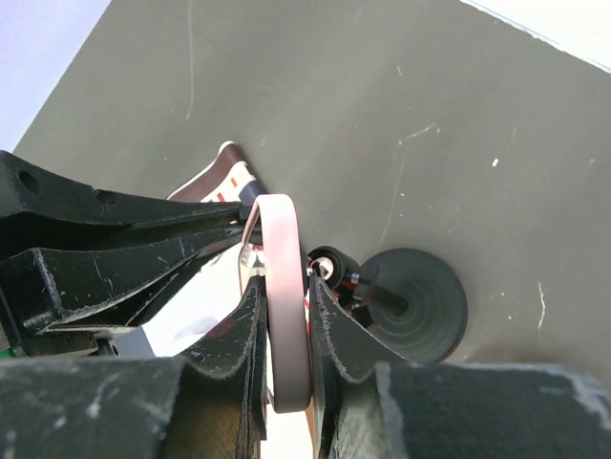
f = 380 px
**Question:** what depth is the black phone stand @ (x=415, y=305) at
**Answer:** 36.1 cm

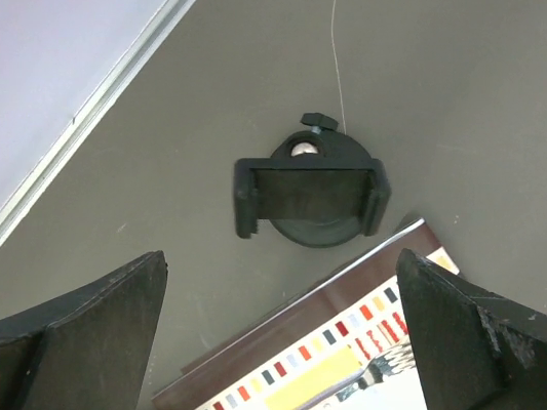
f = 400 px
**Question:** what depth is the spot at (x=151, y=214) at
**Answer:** 40.6 cm

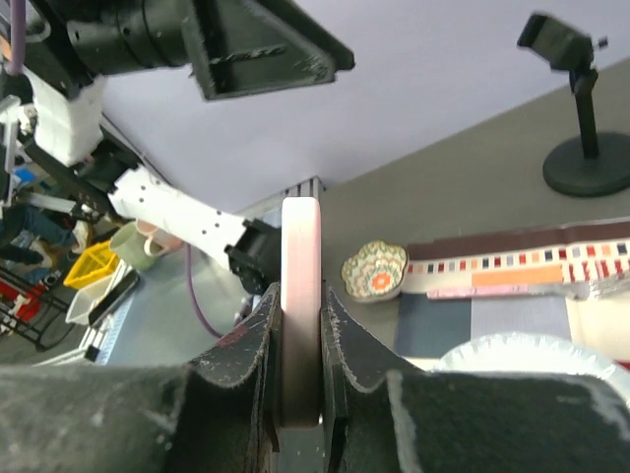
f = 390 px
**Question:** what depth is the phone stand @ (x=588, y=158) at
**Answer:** 49.2 cm

